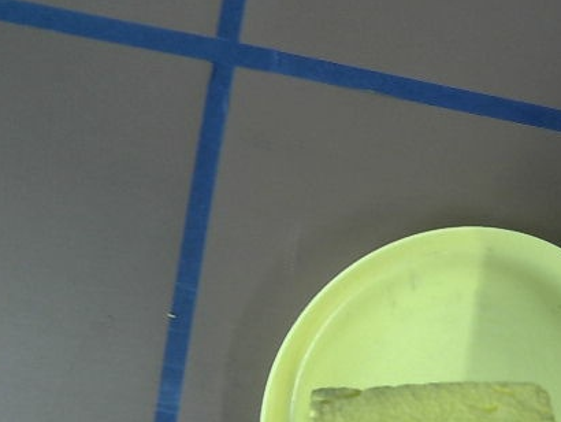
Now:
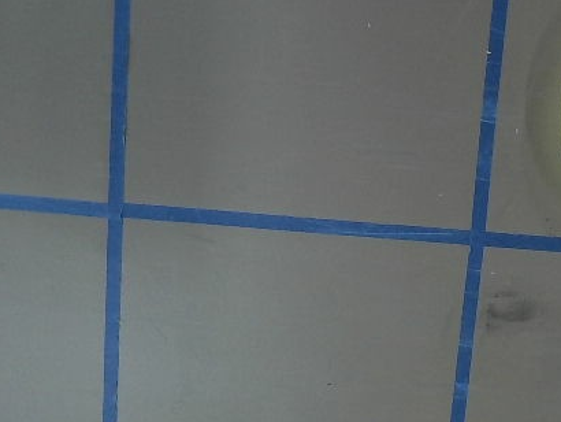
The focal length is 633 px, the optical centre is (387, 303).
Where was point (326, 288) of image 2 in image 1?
out of view
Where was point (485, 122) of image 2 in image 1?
[161, 412]
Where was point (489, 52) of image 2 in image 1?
[172, 316]
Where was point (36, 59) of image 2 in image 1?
out of view
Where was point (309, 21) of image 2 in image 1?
out of view
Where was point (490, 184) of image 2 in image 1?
out of view
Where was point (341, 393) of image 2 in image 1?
out of view
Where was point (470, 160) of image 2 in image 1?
out of view
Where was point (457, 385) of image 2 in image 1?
out of view
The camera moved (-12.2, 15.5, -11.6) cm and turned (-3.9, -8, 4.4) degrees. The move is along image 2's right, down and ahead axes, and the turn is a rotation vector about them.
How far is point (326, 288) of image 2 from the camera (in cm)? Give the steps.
Same point in image 1: out of view, so can't triangulate
Estimated depth ~ 43.4 cm
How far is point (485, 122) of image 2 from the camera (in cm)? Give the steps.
Same point in image 1: (161, 412)
Lens distortion: small
Without the rotation = (161, 412) rotated by (3.9, 8, -4.4) degrees = (265, 378)
Disparity in y = 378 - 122 = 256 px
Pixels from centre = 378 - 303 = 75 px
Depth = (focal length * move down - pixels from centre * move ahead) / disparity = (633 * 15.5 - 75 * (-11.6)) / 256 = (9811.5 - (-870)) / 256 = 10681.5 / 256 = 41.7 cm
